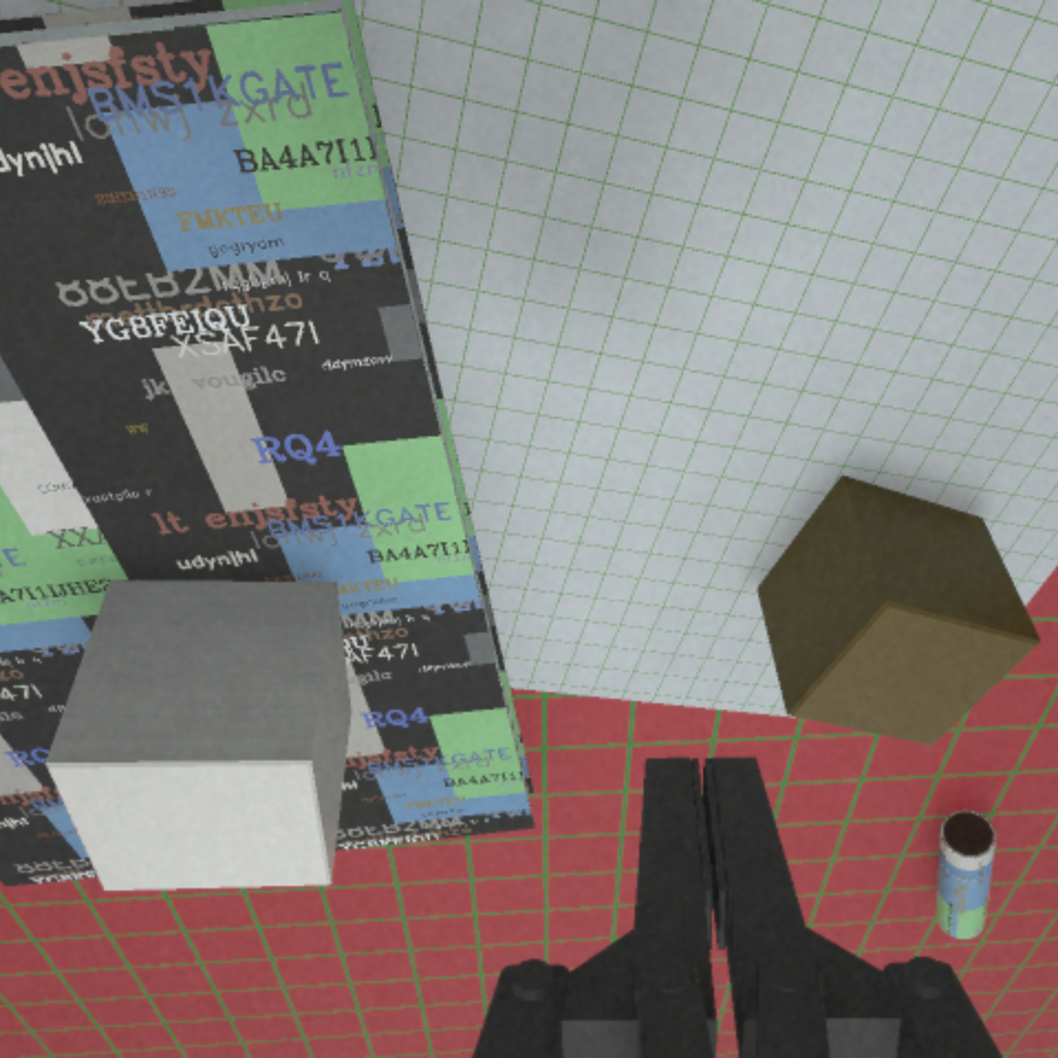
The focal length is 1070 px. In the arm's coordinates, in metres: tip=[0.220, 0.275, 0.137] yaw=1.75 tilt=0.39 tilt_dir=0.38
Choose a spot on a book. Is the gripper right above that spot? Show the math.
Book: pixel (179, 402)
Spot straight below the gripper: (636, 380)
Offset right in the image ≈ -0.092 m
Offset up in the image ≈ 0.013 m, ignoring height (the point only appears below the landing spot because of the viewpoint)
Image right, in the arm's axes = (cos(yaw), sin(yaw)) = (cos(1.75), sin(1.75)) = (-0.178, 0.984)
Image up, in the arm's axes = (-sin(yaw), cos(yaw)) = (-0.984, -0.178)
Move = offset right * image right + offset up * image up = -0.092 * (-0.178, 0.984) + 0.013 * (-0.984, -0.178) = (0.004, -0.093) m
Goal = tip + move = (0.220, 0.275) + (0.004, -0.093) = (0.224, 0.182) m
Distance to move = sqrt(0.004^2 + (-0.093)^2) = 0.093 m
Lined up (within 0.02 m)? 0.093 >= 0.02, so no
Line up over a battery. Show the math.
Battery: pixel (964, 873)
Spot straight below the gripper: (636, 380)
Offset right in the image ≈ 0.113 m
Offset up in the image ≈ -0.207 m
Image right, in the arm's axes = (cos(yaw), sin(yaw)) = (cos(1.75), sin(1.75)) = (-0.178, 0.984)
Image up, in the arm's axes = (-sin(yaw), cos(yaw)) = (-0.984, -0.178)
Move = offset right * image right + offset up * image up = 0.113 * (-0.178, 0.984) + (-0.207) * (-0.984, -0.178) = (0.184, 0.148) m
Goal = tip + move = (0.220, 0.275) + (0.184, 0.148) = (0.404, 0.423) m
Distance to move = sqrt(0.184^2 + 0.148^2) = 0.236 m
Already lined up (within 0.02 m)? 0.236 >= 0.02, so no
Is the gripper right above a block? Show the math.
Block: pixel (891, 613)
Spot straight below the gripper: (636, 380)
Offset right in the image ≈ 0.052 m
Offset up in the image ≈ -0.035 m
Image right, in the arm's axes = (cos(yaw), sin(yaw)) = (cos(1.75), sin(1.75)) = (-0.178, 0.984)
Image up, in the arm's axes = (-sin(yaw), cos(yaw)) = (-0.984, -0.178)
Move = offset right * image right + offset up * image up = 0.052 * (-0.178, 0.984) + (-0.035) * (-0.984, -0.178) = (0.025, 0.057) m
Goal = tip + move = (0.220, 0.275) + (0.025, 0.057) = (0.245, 0.332) m
Distance to move = sqrt(0.025^2 + 0.057^2) = 0.062 m
Lined up (within 0.02 m)? 0.062 >= 0.02, so no
